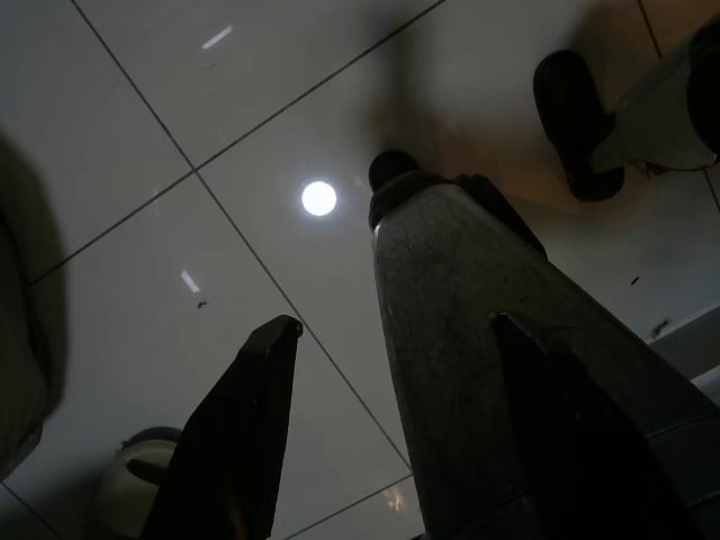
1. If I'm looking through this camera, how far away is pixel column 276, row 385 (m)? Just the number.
0.091
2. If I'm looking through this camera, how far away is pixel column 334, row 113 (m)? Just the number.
0.580
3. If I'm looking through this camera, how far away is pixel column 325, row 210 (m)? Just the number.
0.613
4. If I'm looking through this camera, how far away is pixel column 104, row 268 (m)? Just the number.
0.637
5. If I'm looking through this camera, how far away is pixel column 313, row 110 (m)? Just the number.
0.580
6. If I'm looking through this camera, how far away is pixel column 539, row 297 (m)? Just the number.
0.134
